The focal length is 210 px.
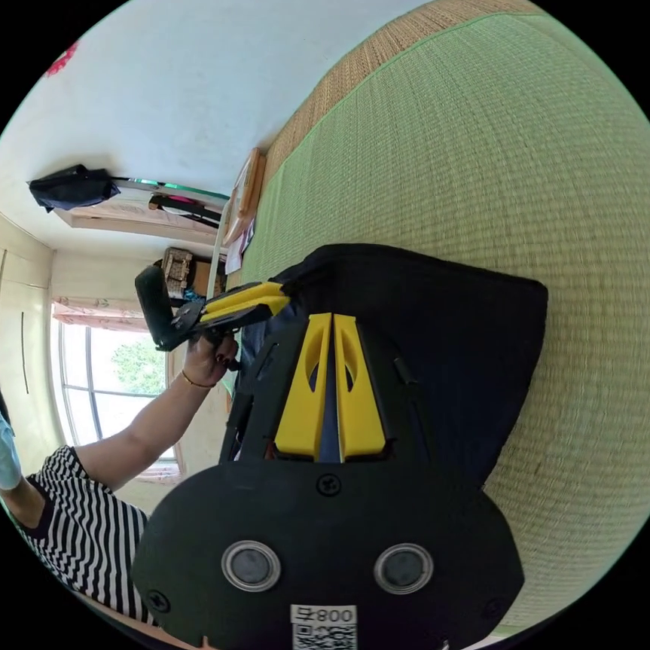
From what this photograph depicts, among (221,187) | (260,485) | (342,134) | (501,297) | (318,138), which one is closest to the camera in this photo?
(260,485)

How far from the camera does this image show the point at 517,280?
0.119 metres

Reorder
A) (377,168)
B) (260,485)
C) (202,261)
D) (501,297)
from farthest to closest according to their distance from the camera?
(202,261), (377,168), (501,297), (260,485)

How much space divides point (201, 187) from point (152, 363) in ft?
10.521

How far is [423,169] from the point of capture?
19.1 centimetres

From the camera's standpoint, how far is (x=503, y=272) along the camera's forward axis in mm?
130

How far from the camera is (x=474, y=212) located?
14.8 cm

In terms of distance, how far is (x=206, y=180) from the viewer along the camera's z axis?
1.059 metres

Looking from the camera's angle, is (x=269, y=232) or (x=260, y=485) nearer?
(x=260, y=485)

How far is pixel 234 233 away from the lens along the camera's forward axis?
0.935 m

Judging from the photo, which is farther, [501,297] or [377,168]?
[377,168]

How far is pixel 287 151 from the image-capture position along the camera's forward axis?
59.4cm

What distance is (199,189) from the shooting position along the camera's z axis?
1148mm

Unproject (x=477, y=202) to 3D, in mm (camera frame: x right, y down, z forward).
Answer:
(140, -113, 145)

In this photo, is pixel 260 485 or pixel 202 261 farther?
pixel 202 261

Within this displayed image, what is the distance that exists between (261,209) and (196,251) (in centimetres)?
224.3

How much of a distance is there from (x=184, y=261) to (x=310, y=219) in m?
2.620

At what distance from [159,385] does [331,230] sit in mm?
4183

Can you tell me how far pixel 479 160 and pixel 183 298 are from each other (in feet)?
10.596

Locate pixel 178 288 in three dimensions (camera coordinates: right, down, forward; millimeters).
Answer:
(-1852, -449, 2289)

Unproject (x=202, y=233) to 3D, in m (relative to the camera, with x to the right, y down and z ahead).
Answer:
(-1.451, -1.062, 2.114)

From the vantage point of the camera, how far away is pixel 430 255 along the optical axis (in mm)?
190

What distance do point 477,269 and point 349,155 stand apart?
315mm
